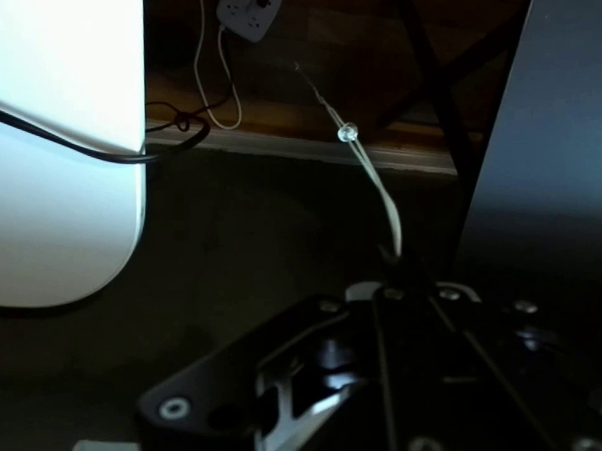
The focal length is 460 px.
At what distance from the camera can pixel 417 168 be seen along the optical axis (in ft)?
3.273

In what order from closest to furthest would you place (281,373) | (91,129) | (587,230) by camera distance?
(281,373), (91,129), (587,230)

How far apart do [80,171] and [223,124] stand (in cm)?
73.8

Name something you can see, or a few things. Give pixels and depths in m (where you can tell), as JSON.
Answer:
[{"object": "white desk", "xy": [29, 207], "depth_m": 0.284}, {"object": "clear bead", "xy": [347, 132]}, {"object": "cord", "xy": [375, 172]}]

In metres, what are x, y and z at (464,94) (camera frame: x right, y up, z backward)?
(0.346, 0.279, -0.973)

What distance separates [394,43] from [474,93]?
20.3cm

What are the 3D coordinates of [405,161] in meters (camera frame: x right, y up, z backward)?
(0.227, 0.139, -1.000)

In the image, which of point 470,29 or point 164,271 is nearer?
point 164,271

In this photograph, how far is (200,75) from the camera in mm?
947

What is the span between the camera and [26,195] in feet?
0.921

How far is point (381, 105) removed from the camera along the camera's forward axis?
1003mm

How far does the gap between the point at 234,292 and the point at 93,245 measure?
0.543ft

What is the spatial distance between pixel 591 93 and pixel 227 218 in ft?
1.356

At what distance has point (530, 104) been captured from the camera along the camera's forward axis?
0.349 metres

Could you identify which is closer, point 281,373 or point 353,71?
point 281,373

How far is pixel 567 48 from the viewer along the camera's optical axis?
1.095 feet

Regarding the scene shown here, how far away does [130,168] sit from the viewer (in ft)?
0.910

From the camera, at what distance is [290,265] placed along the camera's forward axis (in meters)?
0.505
